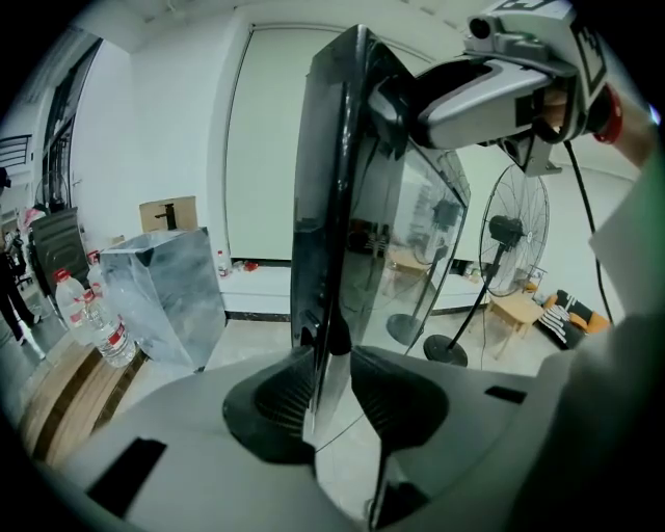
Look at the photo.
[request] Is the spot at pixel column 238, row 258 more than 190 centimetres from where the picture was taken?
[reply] no
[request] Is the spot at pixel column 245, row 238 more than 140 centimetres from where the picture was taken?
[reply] no
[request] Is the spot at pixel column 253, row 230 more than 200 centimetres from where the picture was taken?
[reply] no
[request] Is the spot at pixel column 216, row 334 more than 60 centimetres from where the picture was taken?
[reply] yes
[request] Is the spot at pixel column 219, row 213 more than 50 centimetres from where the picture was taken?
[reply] yes
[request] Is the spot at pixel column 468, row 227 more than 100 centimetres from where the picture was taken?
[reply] yes
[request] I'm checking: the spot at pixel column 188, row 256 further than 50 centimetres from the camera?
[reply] yes
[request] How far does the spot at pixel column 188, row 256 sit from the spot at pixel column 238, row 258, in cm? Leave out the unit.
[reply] 50.1
